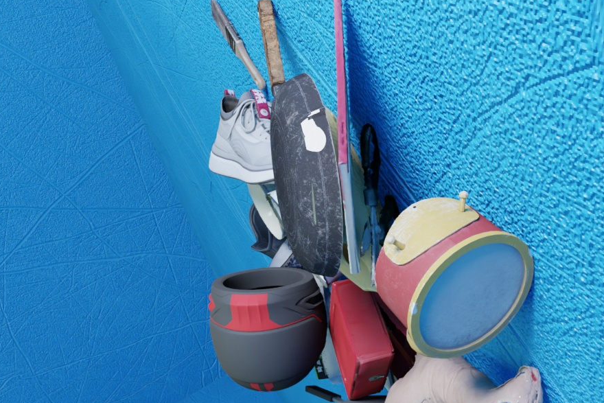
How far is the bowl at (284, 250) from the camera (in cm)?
86.7
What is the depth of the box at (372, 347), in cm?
87.0
